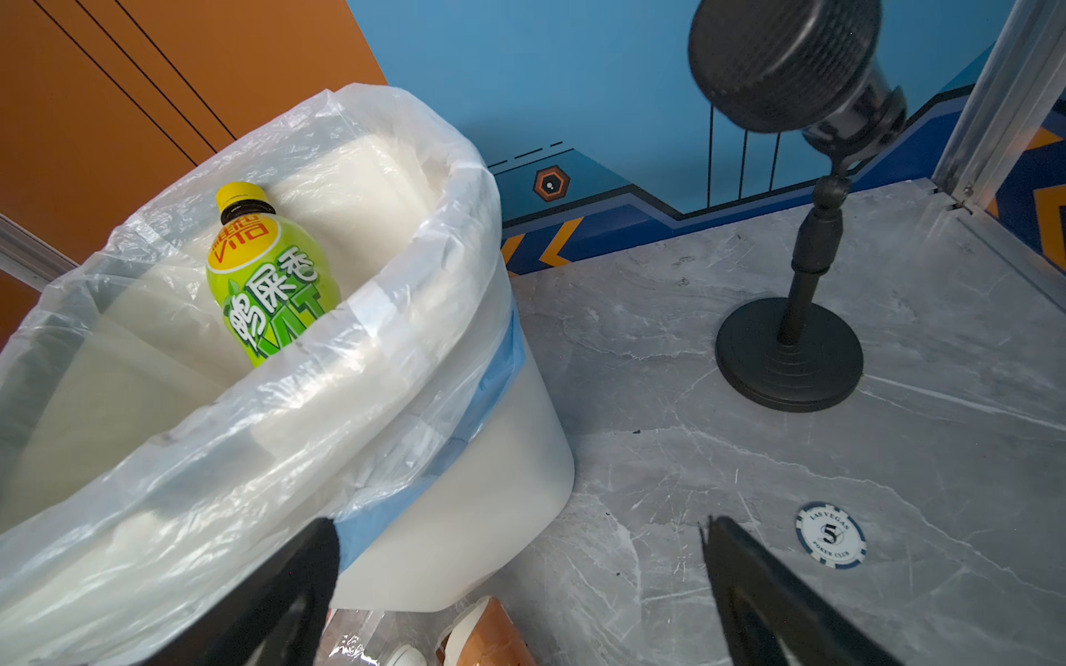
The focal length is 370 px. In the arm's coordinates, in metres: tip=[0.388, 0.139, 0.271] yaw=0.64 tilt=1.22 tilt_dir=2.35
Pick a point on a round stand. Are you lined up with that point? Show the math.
Round stand: pixel (794, 378)
Going straight down, the gripper lands at: (634, 627)
Error right in the picture ≈ 0.172 m
Error up in the picture ≈ 0.157 m
Picture right, in the arm's axes = (cos(yaw), sin(yaw)) = (cos(0.64), sin(0.64)) = (0.802, 0.597)
Picture up, in the arm's axes = (-sin(yaw), cos(yaw)) = (-0.597, 0.802)
Move = error right × picture right + error up × picture up = 0.172 × (0.802, 0.597) + 0.157 × (-0.597, 0.802) = (0.044, 0.229) m
Goal = tip + move = (0.388, 0.139) + (0.044, 0.229) = (0.432, 0.368) m
Length of the move = √(0.044² + 0.229²) = 0.233 m
Lined up (within 0.02 m)? 0.233 ≥ 0.02, so no
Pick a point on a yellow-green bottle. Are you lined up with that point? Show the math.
Yellow-green bottle: pixel (271, 283)
Going straight down, the gripper lands at: (634, 627)
Error right in the picture ≈ -0.150 m
Error up in the picture ≈ 0.137 m
Picture right, in the arm's axes = (cos(yaw), sin(yaw)) = (cos(0.64), sin(0.64)) = (0.802, 0.597)
Picture up, in the arm's axes = (-sin(yaw), cos(yaw)) = (-0.597, 0.802)
Move = error right × picture right + error up × picture up = -0.150 × (0.802, 0.597) + 0.137 × (-0.597, 0.802) = (-0.202, 0.020) m
Goal = tip + move = (0.388, 0.139) + (-0.202, 0.020) = (0.186, 0.159) m
Length of the move = √((-0.202)² + 0.020²) = 0.203 m
Lined up (within 0.02 m)? 0.203 ≥ 0.02, so no
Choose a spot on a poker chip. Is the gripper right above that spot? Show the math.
Poker chip: pixel (827, 530)
Going straight down, the gripper lands at: (634, 627)
Error right in the picture ≈ 0.148 m
Error up in the picture ≈ 0.048 m
Picture right, in the arm's axes = (cos(yaw), sin(yaw)) = (cos(0.64), sin(0.64)) = (0.802, 0.597)
Picture up, in the arm's axes = (-sin(yaw), cos(yaw)) = (-0.597, 0.802)
Move = error right × picture right + error up × picture up = 0.148 × (0.802, 0.597) + 0.048 × (-0.597, 0.802) = (0.090, 0.127) m
Goal = tip + move = (0.388, 0.139) + (0.090, 0.127) = (0.478, 0.266) m
Length of the move = √(0.090² + 0.127²) = 0.156 m
Lined up (within 0.02 m)? 0.156 ≥ 0.02, so no
